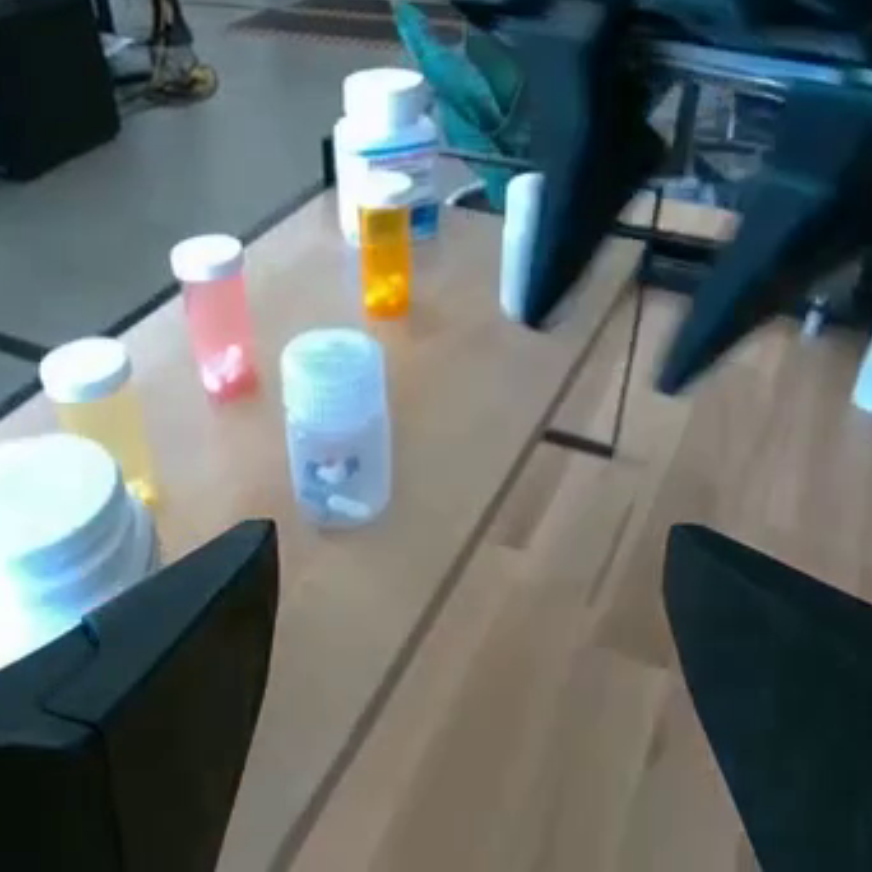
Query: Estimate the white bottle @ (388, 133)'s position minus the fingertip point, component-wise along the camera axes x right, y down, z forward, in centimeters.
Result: [-2.2, -16.3, 30.5]
